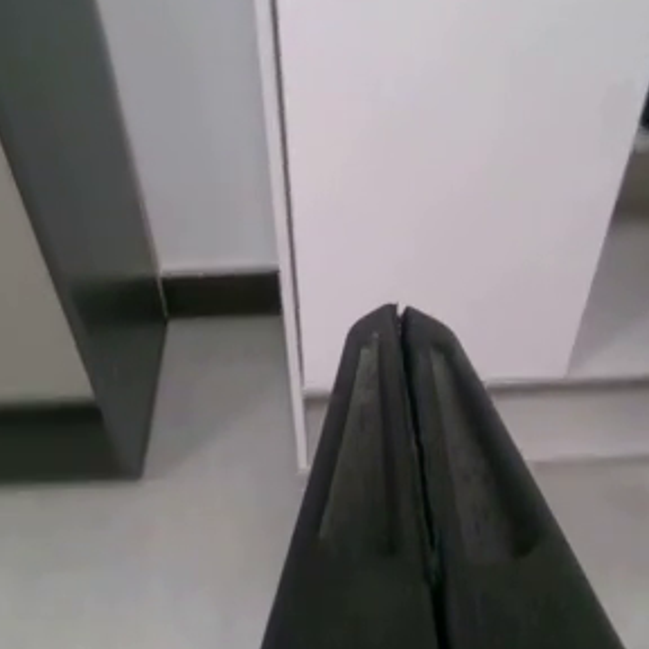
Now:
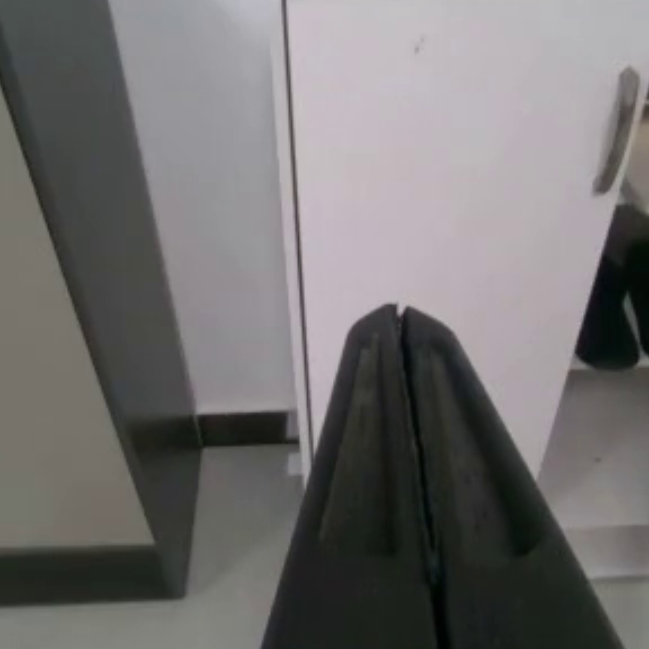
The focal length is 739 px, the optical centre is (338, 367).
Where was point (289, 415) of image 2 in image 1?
[274, 276]
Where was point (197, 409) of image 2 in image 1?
[160, 270]
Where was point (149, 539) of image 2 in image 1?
[90, 388]
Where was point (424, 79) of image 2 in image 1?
out of view
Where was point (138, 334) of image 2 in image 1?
[67, 101]
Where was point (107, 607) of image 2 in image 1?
[44, 491]
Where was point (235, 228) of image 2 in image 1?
[199, 0]
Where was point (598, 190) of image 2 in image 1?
out of view
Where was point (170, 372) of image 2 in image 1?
[120, 194]
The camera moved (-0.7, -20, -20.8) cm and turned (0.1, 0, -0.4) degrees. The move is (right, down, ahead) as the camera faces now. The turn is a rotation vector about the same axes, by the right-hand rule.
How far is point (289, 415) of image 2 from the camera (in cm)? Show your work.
Same point in image 1: (274, 276)
Lens distortion: small
With the camera's turn undone = (274, 276) rotated by (-0.1, 0, 0.4) degrees = (275, 277)
Shift in y = 277 - 415 = -138 px
Pixels from centre = 277 - 367 = -90 px
Depth = (focal length · move down - pixels from centre · move ahead) / shift = (739 · (-20) - (-90) · (-20.8)) / (-138) = (-14780 - 1872) / (-138) = -16652 / (-138) = 120.7 cm
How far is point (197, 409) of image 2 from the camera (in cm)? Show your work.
Same point in image 1: (160, 270)
Lens distortion: small
With the camera's turn undone = (160, 270) rotated by (-0.1, 0, 0.4) degrees = (161, 270)
Shift in y = 270 - 409 = -139 px
Pixels from centre = 270 - 367 = -97 px
Depth = (focal length · move down - pixels from centre · move ahead) / shift = (739 · (-20) - (-97) · (-20.8)) / (-139) = (-14780 - 2017.6) / (-139) = -16797.6 / (-139) = 120.8 cm
